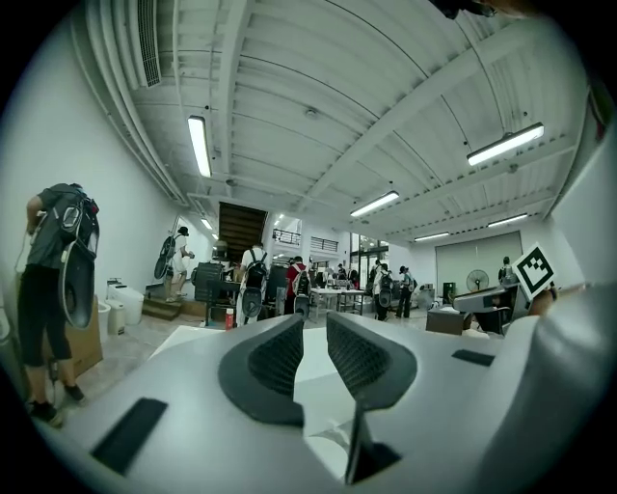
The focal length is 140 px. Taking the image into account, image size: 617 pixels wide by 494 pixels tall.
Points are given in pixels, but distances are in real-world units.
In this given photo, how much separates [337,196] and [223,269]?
2.952 meters

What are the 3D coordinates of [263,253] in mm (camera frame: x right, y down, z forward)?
(-798, 138, 2284)

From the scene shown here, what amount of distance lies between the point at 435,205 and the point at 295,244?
154.28 inches

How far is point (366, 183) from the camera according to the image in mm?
2475

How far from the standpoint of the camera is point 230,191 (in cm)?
266.2

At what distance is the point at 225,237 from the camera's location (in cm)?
373.0

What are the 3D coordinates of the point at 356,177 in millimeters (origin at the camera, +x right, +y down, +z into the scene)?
(747, -1173, 2334)

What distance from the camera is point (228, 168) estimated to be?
1.962 metres

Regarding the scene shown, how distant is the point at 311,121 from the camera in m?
1.397

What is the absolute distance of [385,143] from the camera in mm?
1560

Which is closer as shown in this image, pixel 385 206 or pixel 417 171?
pixel 417 171

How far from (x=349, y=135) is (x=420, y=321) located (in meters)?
4.546

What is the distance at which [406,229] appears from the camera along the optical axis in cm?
431.6

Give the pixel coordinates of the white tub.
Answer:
(125, 301)

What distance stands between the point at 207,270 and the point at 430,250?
7.269 meters

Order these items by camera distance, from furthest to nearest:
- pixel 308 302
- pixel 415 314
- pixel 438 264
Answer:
pixel 438 264, pixel 415 314, pixel 308 302

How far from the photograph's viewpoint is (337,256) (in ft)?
16.227

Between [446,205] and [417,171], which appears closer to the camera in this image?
[417,171]
